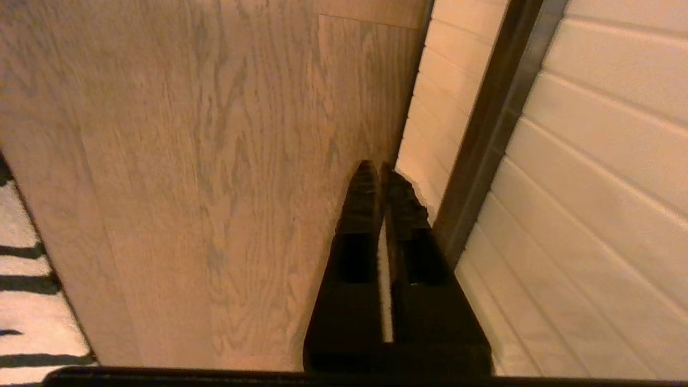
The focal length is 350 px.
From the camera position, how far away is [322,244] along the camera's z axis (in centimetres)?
54.6

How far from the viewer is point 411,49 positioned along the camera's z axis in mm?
405

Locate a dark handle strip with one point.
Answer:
(484,134)
